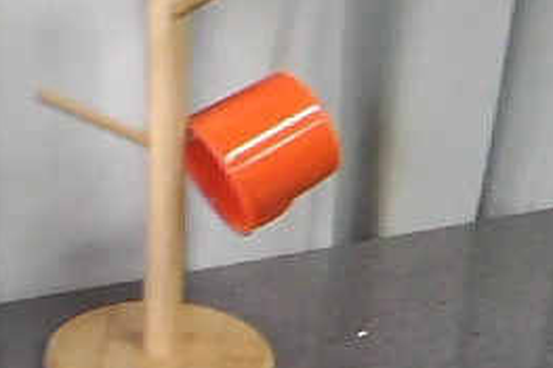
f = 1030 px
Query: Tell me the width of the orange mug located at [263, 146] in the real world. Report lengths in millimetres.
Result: Around 79 mm
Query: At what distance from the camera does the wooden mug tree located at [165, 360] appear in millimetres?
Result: Around 574 mm
